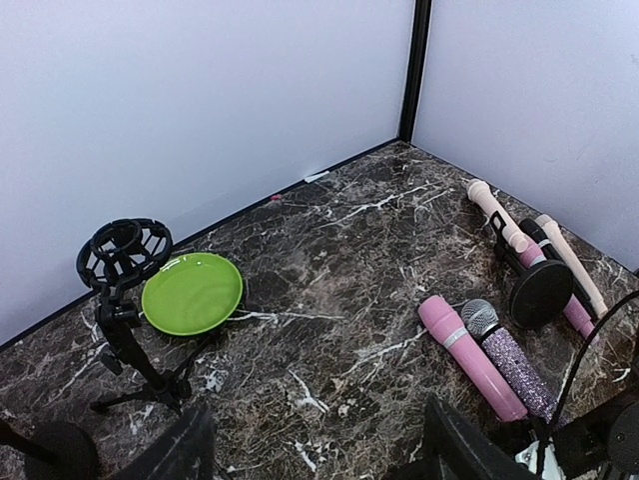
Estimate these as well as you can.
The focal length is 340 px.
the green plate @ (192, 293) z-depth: 476 millimetres
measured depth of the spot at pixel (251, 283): 500 millimetres
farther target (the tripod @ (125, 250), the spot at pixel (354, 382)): The spot at pixel (354, 382)
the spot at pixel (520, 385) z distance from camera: 337 millimetres
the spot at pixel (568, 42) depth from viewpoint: 477 millimetres
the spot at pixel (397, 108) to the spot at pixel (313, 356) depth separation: 438 millimetres
